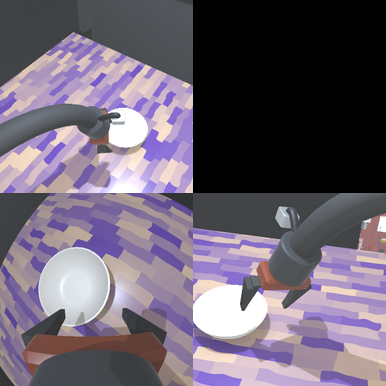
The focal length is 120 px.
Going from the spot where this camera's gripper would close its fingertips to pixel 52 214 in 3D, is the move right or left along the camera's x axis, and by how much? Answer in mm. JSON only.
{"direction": "left", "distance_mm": 139}

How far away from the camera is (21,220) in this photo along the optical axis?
433 millimetres

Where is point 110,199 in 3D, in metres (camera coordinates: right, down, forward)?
(0.040, -0.255, 0.259)

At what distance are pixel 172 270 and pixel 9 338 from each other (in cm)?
51.3

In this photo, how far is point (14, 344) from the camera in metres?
0.291

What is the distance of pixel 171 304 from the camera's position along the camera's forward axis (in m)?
0.197

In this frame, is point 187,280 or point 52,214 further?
point 52,214

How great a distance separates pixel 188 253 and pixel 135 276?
0.465 ft

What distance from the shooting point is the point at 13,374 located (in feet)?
0.942

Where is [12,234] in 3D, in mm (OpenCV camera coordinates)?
(-428, -281, 439)

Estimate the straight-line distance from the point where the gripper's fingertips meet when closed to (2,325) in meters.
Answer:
0.383

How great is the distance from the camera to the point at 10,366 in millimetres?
292

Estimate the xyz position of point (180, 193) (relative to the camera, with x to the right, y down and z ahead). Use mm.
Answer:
(1167, -1325, 920)

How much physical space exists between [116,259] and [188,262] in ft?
0.537

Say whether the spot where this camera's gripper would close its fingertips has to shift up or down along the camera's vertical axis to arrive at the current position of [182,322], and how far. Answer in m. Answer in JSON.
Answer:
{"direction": "down", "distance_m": 0.032}

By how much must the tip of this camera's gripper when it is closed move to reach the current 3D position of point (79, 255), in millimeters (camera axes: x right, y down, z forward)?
(-32, -103, 67)

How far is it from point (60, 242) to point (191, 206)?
5.670ft

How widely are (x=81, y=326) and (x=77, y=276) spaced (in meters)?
0.109

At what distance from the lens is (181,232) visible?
0.202 meters

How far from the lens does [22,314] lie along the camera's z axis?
28.8cm

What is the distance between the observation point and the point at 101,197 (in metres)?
0.268

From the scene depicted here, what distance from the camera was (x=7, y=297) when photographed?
12.48 inches

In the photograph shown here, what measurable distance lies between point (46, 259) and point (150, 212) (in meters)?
0.297

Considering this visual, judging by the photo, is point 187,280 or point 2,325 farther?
point 2,325
